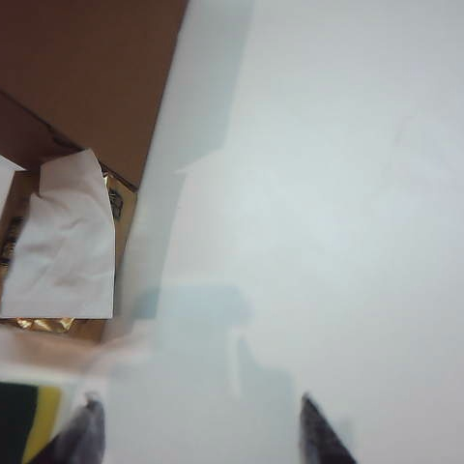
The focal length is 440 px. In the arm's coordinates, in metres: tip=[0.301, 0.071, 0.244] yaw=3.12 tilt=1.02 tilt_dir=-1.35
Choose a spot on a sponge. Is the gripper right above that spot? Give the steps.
Sponge: pixel (9, 421)
Going straight down, the gripper lands at: (354, 424)
Offset right in the image ≈ -0.256 m
Offset up in the image ≈ -0.005 m
Image right, in the arm's axes = (cos(yaw), sin(yaw)) = (cos(3.12), sin(3.12)) = (-1.000, 0.022)
Image up, in the arm's axes = (-sin(yaw), cos(yaw)) = (-0.022, -1.000)
Move = offset right × image right + offset up × image up = -0.256 × (-1.000, 0.022) + (-0.005) × (-0.022, -1.000) = (0.256, -0.001) m
New position = tip + move = (0.301, 0.071) + (0.256, -0.001) = (0.557, 0.070) m
Length of the move = √(0.256² + (-0.001)²) = 0.256 m
Lined up (within 0.02 m)? 0.256 ≥ 0.02, so no
